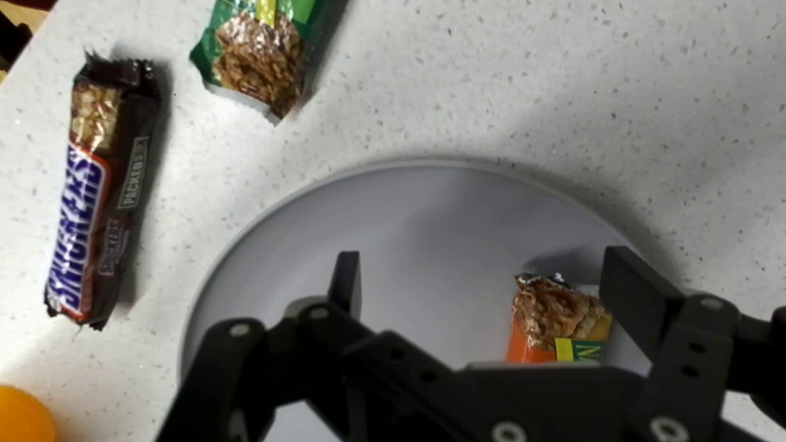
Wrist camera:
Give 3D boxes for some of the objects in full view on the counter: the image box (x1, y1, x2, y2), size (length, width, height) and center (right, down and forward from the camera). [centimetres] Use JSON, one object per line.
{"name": "Snickers bar", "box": [44, 55, 161, 330], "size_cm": [12.7, 3.1, 3.1], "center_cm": [-13.7, -1.3, 21.2]}

